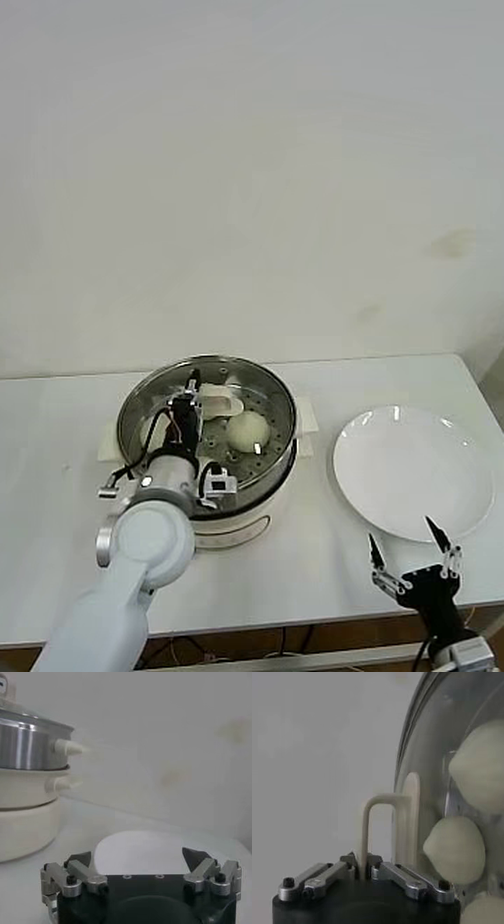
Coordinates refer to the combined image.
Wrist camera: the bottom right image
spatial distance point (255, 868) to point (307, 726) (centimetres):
33.0
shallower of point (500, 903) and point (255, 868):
point (500, 903)
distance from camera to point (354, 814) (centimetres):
51.9
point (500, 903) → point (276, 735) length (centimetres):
46.8
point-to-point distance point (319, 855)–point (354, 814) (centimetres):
11.8
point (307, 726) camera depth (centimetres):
48.5
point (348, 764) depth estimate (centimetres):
50.7
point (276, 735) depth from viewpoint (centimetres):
47.5
